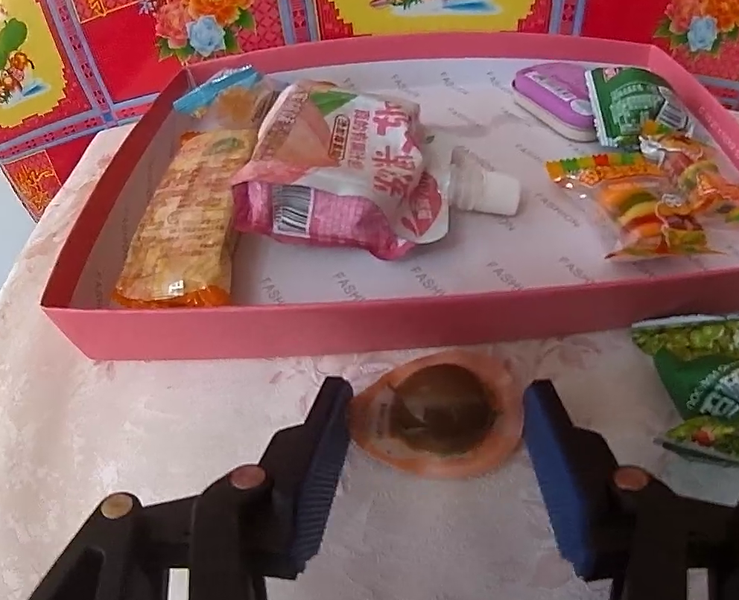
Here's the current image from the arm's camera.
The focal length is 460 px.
What is the depth value of the orange wafer pack at (178, 219)? Give it in centimeters. Answer: 15.5cm
Identify whichever of the pink tray at (319, 326) and the surface at (461, 12) lies farther from the camera. Answer: the surface at (461, 12)
What's the camera depth reading for the surface at (479, 566)? Give it in centimeters. Answer: 9.9cm
which is deeper the pink spouted pouch at (342, 167) or the purple tin at (549, 92) Answer: the purple tin
